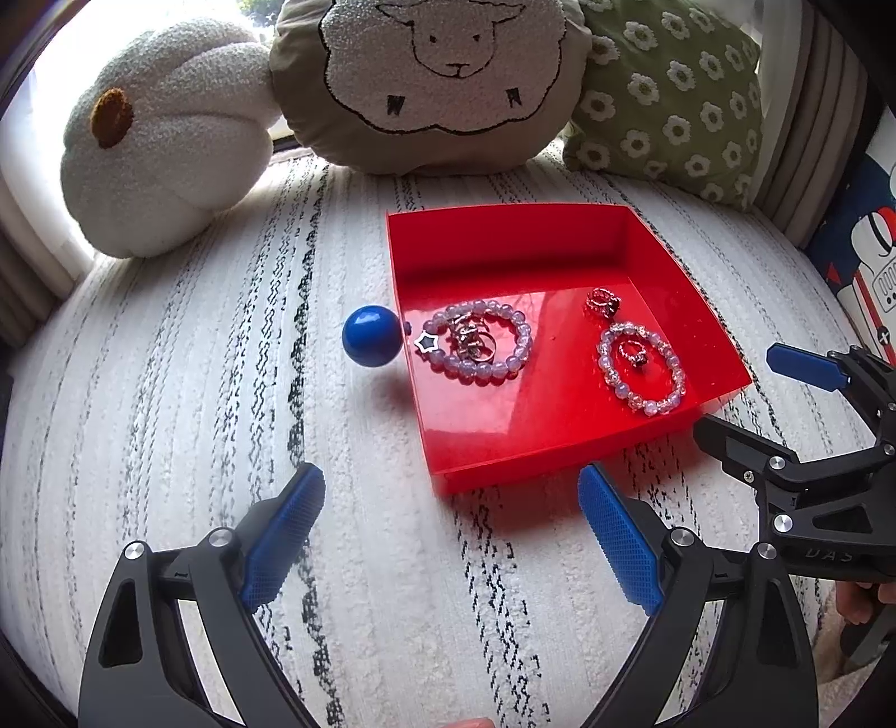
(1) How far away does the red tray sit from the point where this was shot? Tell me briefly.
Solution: The red tray lies at roughly 23.8 centimetres from the camera.
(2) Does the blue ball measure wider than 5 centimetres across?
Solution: nope
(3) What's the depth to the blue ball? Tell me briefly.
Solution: The estimated depth of the blue ball from the camera is 17.4 centimetres.
